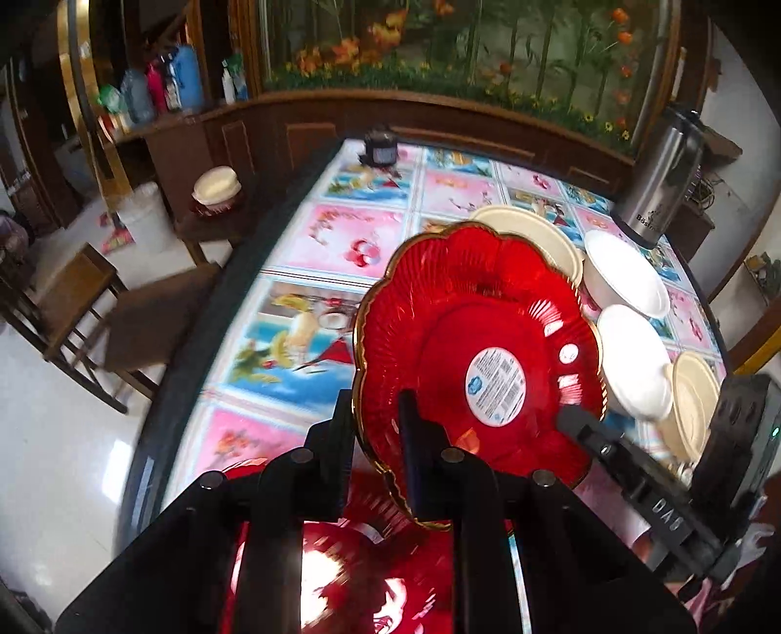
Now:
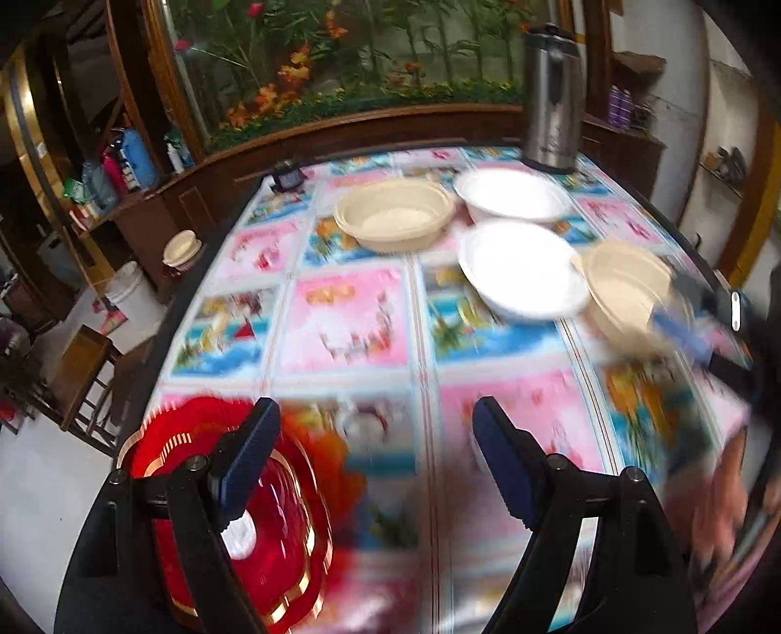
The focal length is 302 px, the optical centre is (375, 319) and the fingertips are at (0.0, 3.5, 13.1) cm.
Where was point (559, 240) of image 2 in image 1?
[661, 342]
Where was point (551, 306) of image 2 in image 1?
[648, 409]
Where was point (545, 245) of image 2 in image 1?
[650, 342]
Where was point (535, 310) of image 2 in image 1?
[637, 408]
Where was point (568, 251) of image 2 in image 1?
[665, 356]
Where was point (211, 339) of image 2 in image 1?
[289, 350]
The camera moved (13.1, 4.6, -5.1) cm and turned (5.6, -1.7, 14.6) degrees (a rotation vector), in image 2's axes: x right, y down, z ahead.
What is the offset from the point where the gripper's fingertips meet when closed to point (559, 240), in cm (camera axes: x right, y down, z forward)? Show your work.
Same point in image 1: (661, 342)
Lens distortion: too large to triangulate
Depth ≈ 25.9 cm
Right of the camera ≈ 18.9 cm
Down from the camera ≈ -8.1 cm
Offset = (right, down, depth) - fingertips = (18.9, -8.1, 25.9) - (0.0, 3.5, 13.1) = (18.9, -11.6, 12.8) cm
Between the fingers? no
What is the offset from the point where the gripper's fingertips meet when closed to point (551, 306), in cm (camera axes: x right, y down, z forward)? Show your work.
Same point in image 1: (648, 409)
Lens distortion: too large to triangulate
Depth ≈ 22.4 cm
Right of the camera ≈ 15.0 cm
Down from the camera ≈ -1.1 cm
Offset = (right, down, depth) - fingertips = (15.0, -1.1, 22.4) - (0.0, 3.5, 13.1) = (15.0, -4.6, 9.3) cm
Between the fingers? no
